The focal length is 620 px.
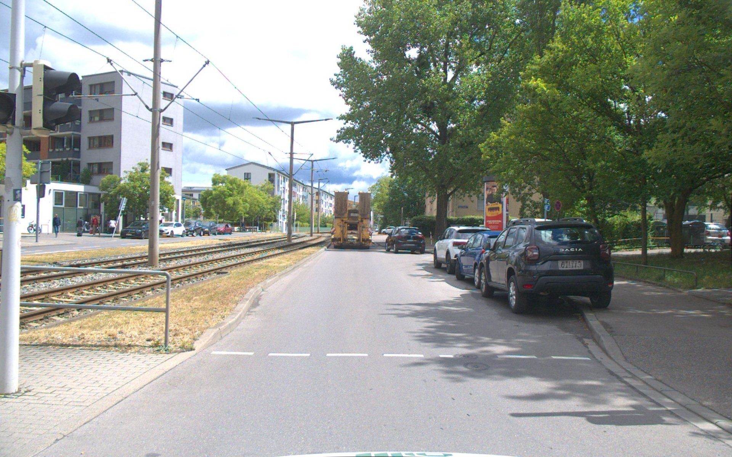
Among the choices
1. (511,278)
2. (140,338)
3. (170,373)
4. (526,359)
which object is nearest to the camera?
(170,373)

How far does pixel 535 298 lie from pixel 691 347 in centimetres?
389

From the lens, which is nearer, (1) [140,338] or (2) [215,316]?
(1) [140,338]

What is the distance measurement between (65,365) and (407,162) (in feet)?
126

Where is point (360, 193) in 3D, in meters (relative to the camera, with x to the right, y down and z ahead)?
(-0.70, -1.85, 38.17)

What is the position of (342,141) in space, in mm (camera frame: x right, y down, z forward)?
(-2122, -5770, 44473)

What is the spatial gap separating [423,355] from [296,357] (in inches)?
60.7

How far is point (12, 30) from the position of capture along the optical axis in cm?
537

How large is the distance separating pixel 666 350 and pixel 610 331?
4.15 ft

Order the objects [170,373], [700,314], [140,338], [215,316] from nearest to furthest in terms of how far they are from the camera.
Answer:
[170,373], [140,338], [215,316], [700,314]

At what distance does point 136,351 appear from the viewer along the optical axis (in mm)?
7326

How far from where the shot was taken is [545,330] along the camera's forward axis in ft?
31.3

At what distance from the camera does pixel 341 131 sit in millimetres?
44086

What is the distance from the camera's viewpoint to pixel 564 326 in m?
9.86

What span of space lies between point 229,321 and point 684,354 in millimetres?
6195

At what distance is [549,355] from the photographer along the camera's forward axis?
24.9ft

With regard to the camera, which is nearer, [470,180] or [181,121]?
[470,180]

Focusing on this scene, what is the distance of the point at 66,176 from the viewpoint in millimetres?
66527

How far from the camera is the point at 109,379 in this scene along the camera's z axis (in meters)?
6.06

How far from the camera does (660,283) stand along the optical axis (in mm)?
15912

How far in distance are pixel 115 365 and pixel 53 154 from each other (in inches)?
2834

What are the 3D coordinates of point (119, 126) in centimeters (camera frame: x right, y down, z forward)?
(-2707, -1008, 6614)

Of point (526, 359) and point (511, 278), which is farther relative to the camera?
point (511, 278)
